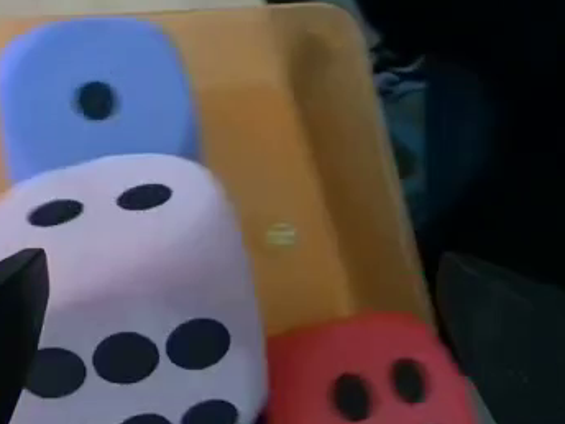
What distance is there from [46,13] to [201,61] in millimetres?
99

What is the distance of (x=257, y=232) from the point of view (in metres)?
0.312

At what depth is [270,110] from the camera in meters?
0.330

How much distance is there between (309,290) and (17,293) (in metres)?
0.237

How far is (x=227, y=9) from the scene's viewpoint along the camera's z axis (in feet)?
1.068

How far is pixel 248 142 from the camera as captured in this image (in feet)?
1.054

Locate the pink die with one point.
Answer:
(124, 299)

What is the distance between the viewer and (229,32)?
1.059 ft

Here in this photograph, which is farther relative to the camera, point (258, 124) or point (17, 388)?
point (258, 124)

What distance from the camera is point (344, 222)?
12.75 inches

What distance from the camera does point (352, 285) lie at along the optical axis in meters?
0.320

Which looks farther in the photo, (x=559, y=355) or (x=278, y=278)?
(x=278, y=278)

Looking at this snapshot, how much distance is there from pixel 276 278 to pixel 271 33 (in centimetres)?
15.1

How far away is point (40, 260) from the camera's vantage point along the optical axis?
0.099 meters

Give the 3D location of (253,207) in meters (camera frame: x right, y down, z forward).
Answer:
(-0.018, -0.003, 0.315)

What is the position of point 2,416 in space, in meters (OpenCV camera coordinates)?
(-0.046, 0.034, 0.083)

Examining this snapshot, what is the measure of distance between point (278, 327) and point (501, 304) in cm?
21.7
